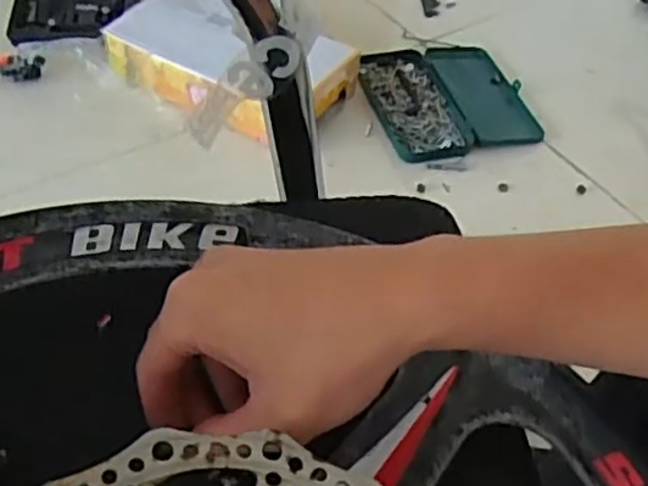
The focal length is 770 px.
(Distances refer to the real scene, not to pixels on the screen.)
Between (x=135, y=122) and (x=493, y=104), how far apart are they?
1.841ft

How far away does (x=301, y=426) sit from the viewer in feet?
0.926

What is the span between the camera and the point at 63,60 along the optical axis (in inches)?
46.71

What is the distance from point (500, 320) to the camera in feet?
0.900

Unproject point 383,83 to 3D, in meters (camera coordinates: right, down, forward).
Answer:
(0.096, -0.259, 1.245)

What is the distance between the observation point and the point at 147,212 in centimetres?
35.5

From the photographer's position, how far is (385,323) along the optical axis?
0.268 m

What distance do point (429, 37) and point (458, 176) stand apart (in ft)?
1.156

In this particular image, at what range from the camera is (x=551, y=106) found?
1.287 meters

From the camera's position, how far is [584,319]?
0.272m

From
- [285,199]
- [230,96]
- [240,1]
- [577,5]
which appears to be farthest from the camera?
[577,5]

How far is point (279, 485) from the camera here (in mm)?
261

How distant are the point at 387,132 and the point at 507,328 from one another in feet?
3.043

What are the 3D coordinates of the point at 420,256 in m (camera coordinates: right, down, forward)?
(0.037, 0.005, 0.294)

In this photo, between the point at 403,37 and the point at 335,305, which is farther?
the point at 403,37

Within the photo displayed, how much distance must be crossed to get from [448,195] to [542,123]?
268 mm

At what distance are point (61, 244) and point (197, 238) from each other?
0.061 metres

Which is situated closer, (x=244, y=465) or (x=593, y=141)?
(x=244, y=465)

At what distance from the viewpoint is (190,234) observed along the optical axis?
36.4cm

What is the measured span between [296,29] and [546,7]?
1.239m

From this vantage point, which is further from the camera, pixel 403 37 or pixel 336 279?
pixel 403 37

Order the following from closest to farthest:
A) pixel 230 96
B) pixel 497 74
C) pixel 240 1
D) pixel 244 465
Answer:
1. pixel 244 465
2. pixel 240 1
3. pixel 230 96
4. pixel 497 74

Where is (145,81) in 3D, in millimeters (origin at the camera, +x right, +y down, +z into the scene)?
(-273, -249, 1179)
